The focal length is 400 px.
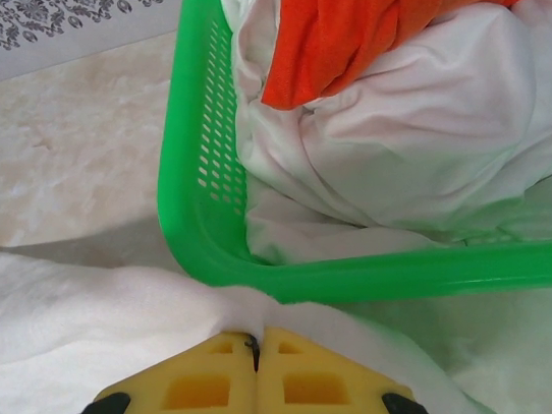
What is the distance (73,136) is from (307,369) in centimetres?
39.0

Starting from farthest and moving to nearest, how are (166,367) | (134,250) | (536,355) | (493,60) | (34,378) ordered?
(134,250) → (34,378) → (536,355) → (493,60) → (166,367)

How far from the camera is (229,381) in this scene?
0.226ft

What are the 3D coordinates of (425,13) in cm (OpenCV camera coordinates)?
(5.9, -7.7, 16.0)

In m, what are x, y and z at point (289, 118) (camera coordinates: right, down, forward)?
(0.008, -0.054, 0.243)

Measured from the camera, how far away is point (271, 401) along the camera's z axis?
6.2cm

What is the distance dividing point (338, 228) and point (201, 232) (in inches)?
3.13

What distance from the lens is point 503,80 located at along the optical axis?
0.615 feet

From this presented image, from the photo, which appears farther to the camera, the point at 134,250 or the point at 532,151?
the point at 134,250

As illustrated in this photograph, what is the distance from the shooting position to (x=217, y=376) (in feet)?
0.233

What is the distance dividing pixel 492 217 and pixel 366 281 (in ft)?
0.277

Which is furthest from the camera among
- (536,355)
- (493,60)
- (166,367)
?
(536,355)

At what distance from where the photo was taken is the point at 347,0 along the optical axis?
0.150 m

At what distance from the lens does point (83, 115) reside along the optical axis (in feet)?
1.302

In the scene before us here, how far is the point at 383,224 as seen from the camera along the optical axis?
21.3cm

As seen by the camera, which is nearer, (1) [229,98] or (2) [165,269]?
(1) [229,98]

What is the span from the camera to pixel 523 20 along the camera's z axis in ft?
0.700

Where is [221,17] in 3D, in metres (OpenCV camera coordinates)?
(-0.038, -0.133, 0.275)

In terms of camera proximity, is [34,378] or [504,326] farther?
[34,378]

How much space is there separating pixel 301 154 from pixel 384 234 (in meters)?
0.065

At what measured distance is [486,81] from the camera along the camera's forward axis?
0.190 meters

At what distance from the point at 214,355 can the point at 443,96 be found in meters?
0.171

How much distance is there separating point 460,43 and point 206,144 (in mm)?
141
